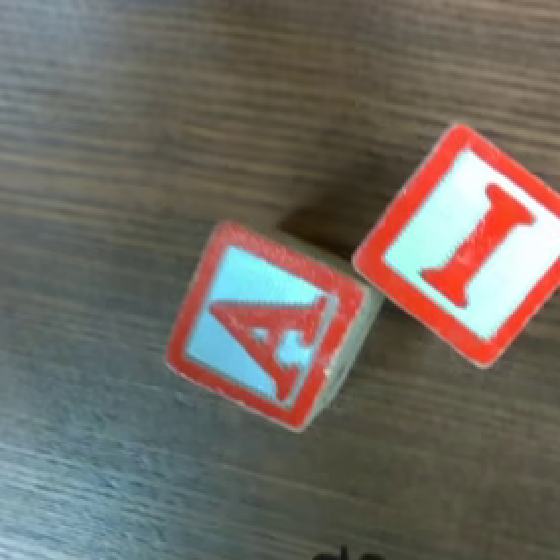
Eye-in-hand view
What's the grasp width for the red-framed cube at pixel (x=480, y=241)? about 1.2 inches
